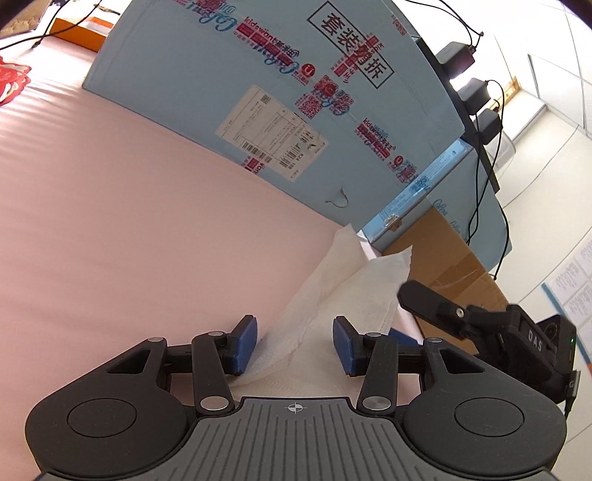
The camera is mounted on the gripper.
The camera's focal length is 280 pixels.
Query: How far is the point at <336, 164> located from the pink mat at <111, 229>?
Result: 302 mm
Query: Does the point at <322, 197> or the point at <205, 317> sit farther from the camera?
Result: the point at <322, 197>
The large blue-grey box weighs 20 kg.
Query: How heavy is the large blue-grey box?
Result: 20 kg
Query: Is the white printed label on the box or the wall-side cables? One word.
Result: Box
Query: the depth at the blue box at <229, 93>?
Result: 257 mm
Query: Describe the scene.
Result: A black gripper with dark blue fingertips is at a pale whitish sheet on a pink surface. A large blue-grey box with red printing and a white label stands behind it. Black cables, a brown box and a white wall are on the right.
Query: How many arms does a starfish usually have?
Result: Usually five
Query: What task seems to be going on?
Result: A gripper seems to be handling a thin, whitish sheet on a pink surface.
Query: What distance separates the pink mat at <111, 229> from the camera?
Result: 136 mm
